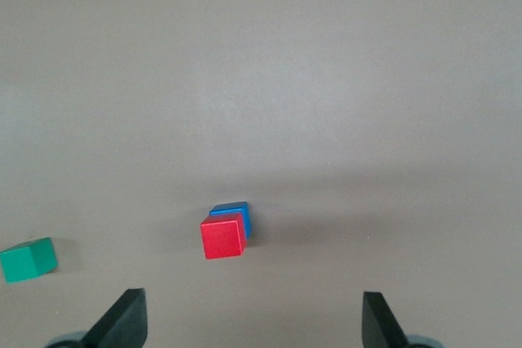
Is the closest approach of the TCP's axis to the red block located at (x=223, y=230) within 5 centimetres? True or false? False.
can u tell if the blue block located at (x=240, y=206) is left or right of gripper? Easy: left.
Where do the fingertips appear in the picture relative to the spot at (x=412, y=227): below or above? The fingertips appear below the spot at (x=412, y=227) in the picture.
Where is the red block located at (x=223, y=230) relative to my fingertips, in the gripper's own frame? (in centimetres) Measured from the fingertips in the end effector's frame, the red block located at (x=223, y=230) lies 6.1 centimetres left, 6.1 centimetres down and 30.8 centimetres forward.
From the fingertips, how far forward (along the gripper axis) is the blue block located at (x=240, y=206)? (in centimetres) The blue block located at (x=240, y=206) is 37.4 centimetres ahead.
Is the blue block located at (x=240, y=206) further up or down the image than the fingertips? The blue block located at (x=240, y=206) is further up in the image.
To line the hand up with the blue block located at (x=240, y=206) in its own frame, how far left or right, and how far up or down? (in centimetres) To center the blue block located at (x=240, y=206) on the tool axis, the gripper moves 4.7 centimetres left and 4.5 centimetres down.
